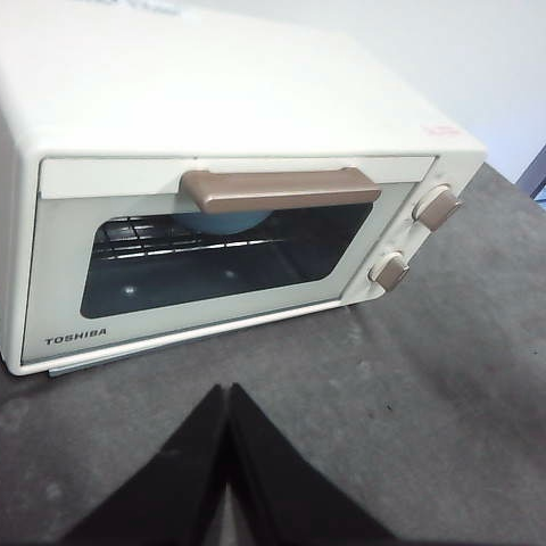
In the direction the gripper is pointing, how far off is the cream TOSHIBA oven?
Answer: 6.9 inches
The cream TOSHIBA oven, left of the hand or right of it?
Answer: left
